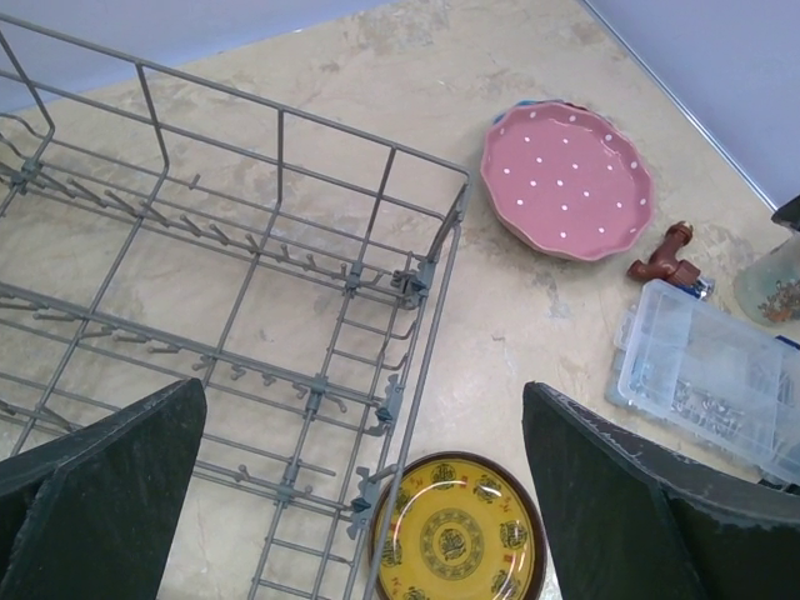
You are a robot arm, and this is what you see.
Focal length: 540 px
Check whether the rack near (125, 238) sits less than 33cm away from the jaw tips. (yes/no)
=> no
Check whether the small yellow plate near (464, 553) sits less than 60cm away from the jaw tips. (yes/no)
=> yes
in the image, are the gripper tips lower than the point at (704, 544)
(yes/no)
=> no
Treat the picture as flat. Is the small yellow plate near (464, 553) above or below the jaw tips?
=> below
